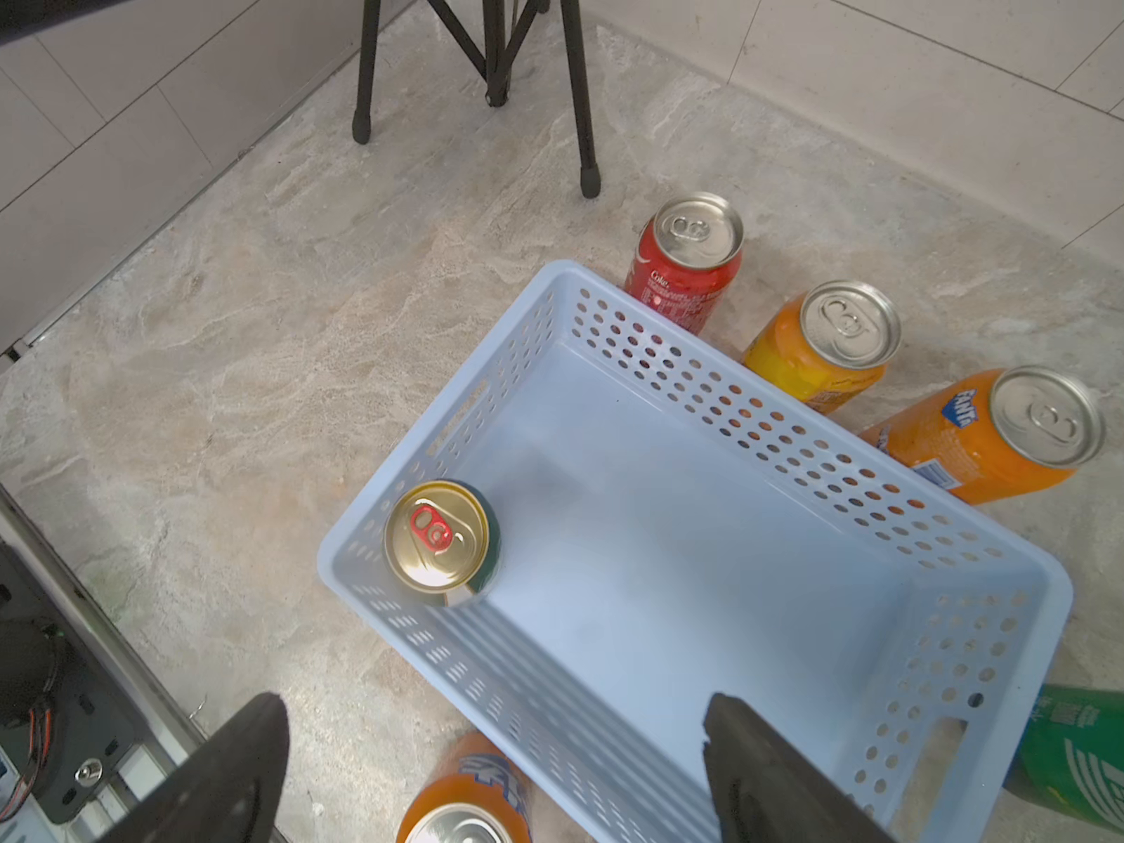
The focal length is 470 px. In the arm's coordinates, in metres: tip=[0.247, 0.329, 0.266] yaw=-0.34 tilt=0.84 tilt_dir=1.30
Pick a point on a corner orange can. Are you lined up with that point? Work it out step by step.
Corner orange can: at (821, 353)
Spot straight below the gripper: (522, 667)
Error right in the picture ≈ 0.173 m
Error up in the picture ≈ 0.159 m
Picture right, in the arm's axes = (cos(yaw), sin(yaw)) = (cos(-0.34), sin(-0.34)) = (0.943, -0.333)
Picture up, in the arm's axes = (-sin(yaw), cos(yaw)) = (0.333, 0.943)
Move = error right × picture right + error up × picture up = 0.173 × (0.943, -0.333) + 0.159 × (0.333, 0.943) = (0.216, 0.092) m
New position = tip + move = (0.247, 0.329) + (0.216, 0.092) = (0.463, 0.421) m
Distance to move = √(0.216² + 0.092²) = 0.235 m
Lined up (within 0.02 m)? 0.235 ≥ 0.02, so no
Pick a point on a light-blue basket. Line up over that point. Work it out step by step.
Light-blue basket: at (728, 551)
Spot straight below the gripper: (522, 667)
Error right in the picture ≈ 0.150 m
Error up in the picture ≈ 0.074 m
Picture right, in the arm's axes = (cos(yaw), sin(yaw)) = (cos(-0.34), sin(-0.34)) = (0.943, -0.333)
Picture up, in the arm's axes = (-sin(yaw), cos(yaw)) = (0.333, 0.943)
Move = error right × picture right + error up × picture up = 0.150 × (0.943, -0.333) + 0.074 × (0.333, 0.943) = (0.166, 0.020) m
New position = tip + move = (0.247, 0.329) + (0.166, 0.020) = (0.413, 0.349) m
Distance to move = √(0.166² + 0.020²) = 0.167 m
Lined up already (within 0.02 m)? 0.167 ≥ 0.02, so no
